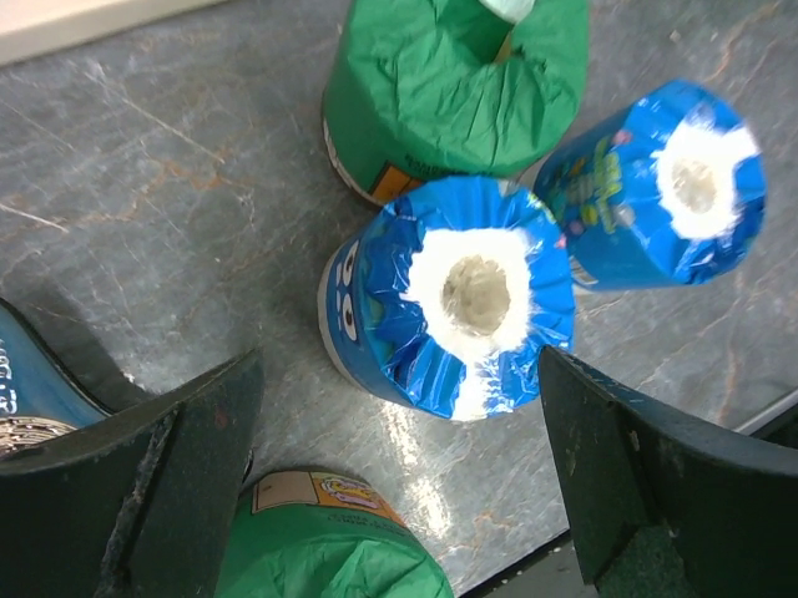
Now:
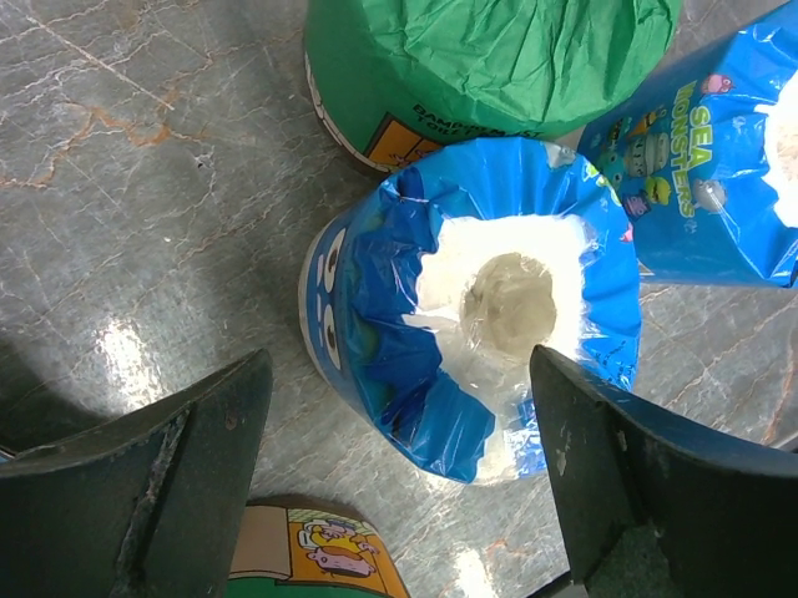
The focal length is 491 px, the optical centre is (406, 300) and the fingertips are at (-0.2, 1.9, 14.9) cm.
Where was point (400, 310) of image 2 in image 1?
[398, 289]
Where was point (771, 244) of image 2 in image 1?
[671, 251]
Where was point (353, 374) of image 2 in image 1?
[366, 337]
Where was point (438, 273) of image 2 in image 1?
[423, 266]
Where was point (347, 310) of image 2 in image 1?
[362, 291]
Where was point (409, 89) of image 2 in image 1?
[401, 145]
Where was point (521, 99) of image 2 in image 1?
[476, 150]
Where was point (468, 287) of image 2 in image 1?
[445, 278]
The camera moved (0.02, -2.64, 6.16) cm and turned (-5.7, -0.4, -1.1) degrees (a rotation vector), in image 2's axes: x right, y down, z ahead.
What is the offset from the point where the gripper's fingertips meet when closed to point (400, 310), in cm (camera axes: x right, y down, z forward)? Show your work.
In image 1: (398, 289)
Lens distortion: small
With the camera's turn undone = (398, 289) rotated by (5.7, 0.4, 1.1) degrees = (402, 240)
Shift in y = 240 - 310 = -70 px
Pixels from centre = 240 - 300 = -60 px
Depth = (focal length · move down - pixels from centre · move ahead) / shift = (491 · (-2.64) - (-60) · 6.16) / (-70) = (-1296.24 - (-369.6)) / (-70) = -926.64 / (-70) = 13.2 cm
Right of the camera = (x - centre x) · depth / focal length = (400 - 406) · 13.2 / 491 = -0.2 cm
Down from the camera = (y - centre y) · depth / focal length = (310 - 300) · 13.2 / 491 = 0.3 cm
From the fingertips = (right, down, depth) - fingertips = (-0.2, 0.3, 13.2) - (-0.2, 1.9, 14.9) = (0.0, -1.6, -1.7) cm
Is that point where the fingertips would close? no
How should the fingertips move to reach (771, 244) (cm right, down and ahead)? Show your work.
In image 1: (671, 251)
Lens distortion: small
With the camera's turn undone = (671, 251) rotated by (5.7, 0.4, 1.1) degrees = (681, 206)
Shift in x = 681 - 771 = -90 px
Pixels from centre = 681 - 406 = 275 px
Depth = (focal length · move right - pixels from centre · move ahead) / shift = (491 · 0.02 - 275 · 6.16) / (-90) = (9.82 - 1694) / (-90) = -1684.18 / (-90) = 18.7 cm
Right of the camera ≈ 14.1 cm
Down from the camera ≈ -2.2 cm
From the fingertips = (right, down, depth) - fingertips = (14.1, -2.2, 18.7) - (-0.2, 1.9, 14.9) = (14.3, -4.1, 3.8) cm
Is that point where the fingertips would close? no
